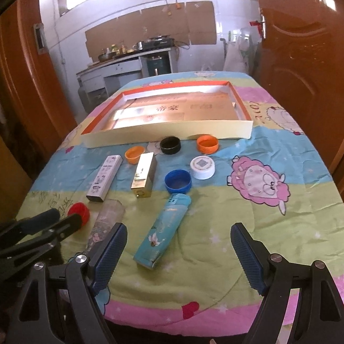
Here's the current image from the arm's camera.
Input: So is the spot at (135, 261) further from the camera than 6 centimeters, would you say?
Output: Yes.
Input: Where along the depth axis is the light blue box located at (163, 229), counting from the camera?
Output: About 14 centimeters.
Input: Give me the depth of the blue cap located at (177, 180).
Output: About 19 centimeters.
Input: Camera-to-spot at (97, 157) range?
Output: About 26 centimeters.
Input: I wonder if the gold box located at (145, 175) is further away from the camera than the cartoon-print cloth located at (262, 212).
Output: Yes.
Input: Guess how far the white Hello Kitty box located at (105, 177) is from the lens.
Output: About 21 centimeters.
